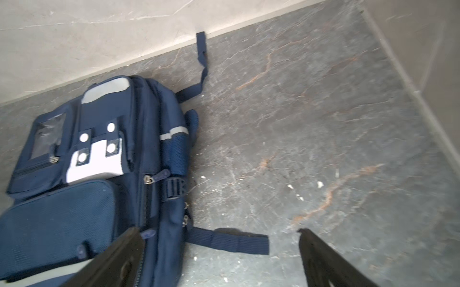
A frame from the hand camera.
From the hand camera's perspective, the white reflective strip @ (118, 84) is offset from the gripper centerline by 4.6 centimetres up.
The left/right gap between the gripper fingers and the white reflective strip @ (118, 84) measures 19.9 centimetres left.
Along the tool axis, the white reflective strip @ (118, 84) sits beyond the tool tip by 25.3 centimetres.
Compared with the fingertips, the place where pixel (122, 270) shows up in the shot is lower.
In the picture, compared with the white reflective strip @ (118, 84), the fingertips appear lower.
